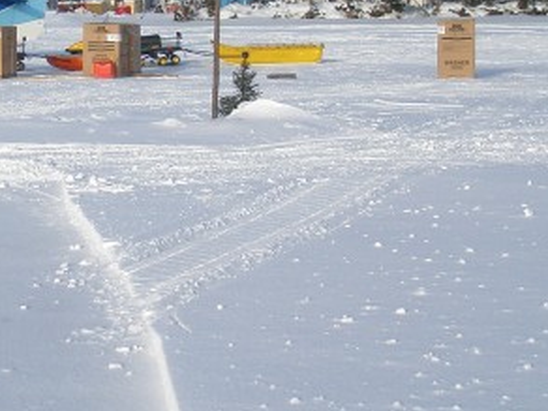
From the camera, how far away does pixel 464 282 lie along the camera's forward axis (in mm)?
4713

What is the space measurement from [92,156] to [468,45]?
10096 millimetres

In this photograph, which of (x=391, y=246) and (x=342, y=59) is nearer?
(x=391, y=246)

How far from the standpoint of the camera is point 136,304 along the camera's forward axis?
14.2ft

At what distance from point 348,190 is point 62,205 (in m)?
1.97

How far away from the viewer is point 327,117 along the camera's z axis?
1136cm

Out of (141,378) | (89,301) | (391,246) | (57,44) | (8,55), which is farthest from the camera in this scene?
(57,44)

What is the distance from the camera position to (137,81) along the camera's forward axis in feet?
54.2

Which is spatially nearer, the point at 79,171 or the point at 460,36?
the point at 79,171

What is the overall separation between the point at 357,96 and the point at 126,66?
5282 millimetres

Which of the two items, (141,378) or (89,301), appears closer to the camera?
(141,378)

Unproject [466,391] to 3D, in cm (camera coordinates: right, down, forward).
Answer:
(60, 59, 339)

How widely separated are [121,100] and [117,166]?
17.8ft

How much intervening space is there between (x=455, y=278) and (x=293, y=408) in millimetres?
1761

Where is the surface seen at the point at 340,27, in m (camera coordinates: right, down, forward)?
(2.43, -6.64, 37.95)

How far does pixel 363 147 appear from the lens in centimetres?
921

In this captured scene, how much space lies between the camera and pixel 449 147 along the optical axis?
9223 mm

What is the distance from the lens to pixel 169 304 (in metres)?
4.34

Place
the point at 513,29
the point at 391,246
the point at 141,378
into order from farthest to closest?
the point at 513,29
the point at 391,246
the point at 141,378

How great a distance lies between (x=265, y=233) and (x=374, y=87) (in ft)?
32.7

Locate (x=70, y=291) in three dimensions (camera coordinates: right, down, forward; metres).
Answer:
(-0.93, 0.40, 4.55)

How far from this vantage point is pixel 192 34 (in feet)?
110

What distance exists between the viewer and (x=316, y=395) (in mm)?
3333
